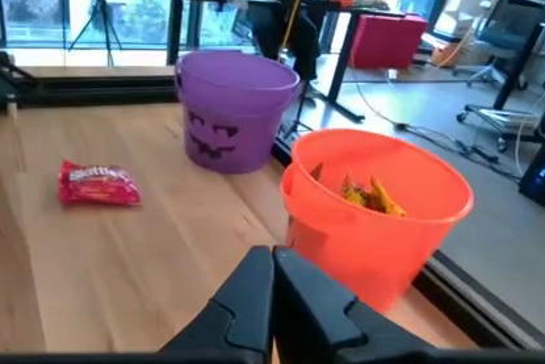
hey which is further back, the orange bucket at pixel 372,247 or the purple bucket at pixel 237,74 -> purple bucket
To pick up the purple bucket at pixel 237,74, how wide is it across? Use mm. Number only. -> 117
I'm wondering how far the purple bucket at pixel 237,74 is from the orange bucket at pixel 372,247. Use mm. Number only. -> 342
